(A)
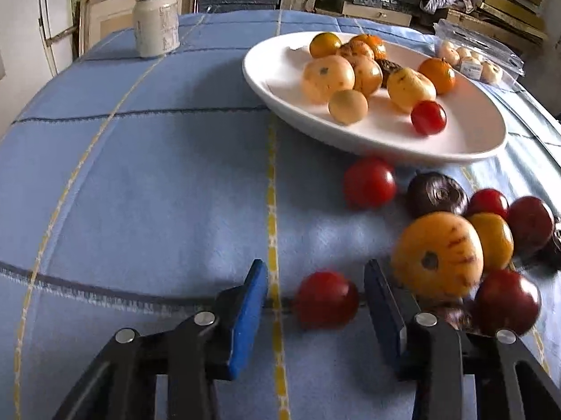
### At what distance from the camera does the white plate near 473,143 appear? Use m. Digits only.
0.216

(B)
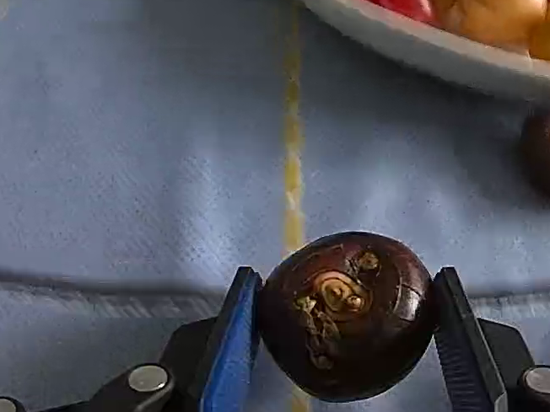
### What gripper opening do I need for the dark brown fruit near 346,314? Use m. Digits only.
0.040

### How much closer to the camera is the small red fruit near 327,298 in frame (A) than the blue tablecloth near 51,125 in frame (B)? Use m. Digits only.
0.067

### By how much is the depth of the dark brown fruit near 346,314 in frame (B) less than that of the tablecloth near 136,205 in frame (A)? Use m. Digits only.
0.040

